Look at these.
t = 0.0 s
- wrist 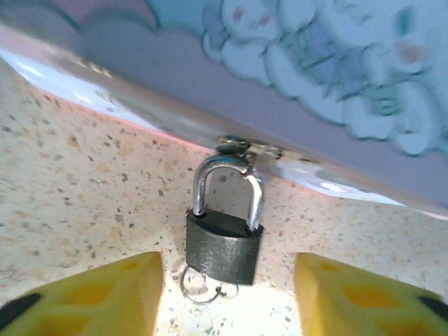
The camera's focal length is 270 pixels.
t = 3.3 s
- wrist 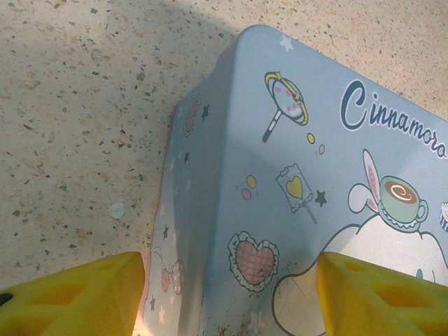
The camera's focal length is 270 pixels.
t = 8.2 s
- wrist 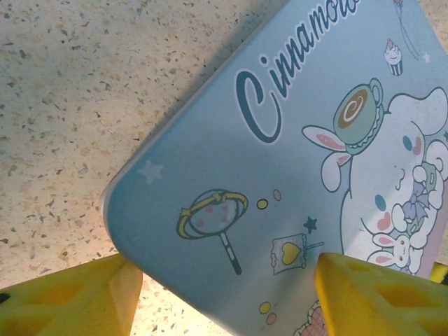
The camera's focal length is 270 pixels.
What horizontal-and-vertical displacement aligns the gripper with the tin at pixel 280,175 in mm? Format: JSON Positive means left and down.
{"left_mm": -19, "down_mm": -26}
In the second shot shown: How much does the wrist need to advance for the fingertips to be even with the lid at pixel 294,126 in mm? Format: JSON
{"result_mm": 29}
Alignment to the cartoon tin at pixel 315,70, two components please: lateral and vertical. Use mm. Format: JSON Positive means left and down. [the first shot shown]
{"left_mm": -20, "down_mm": -64}
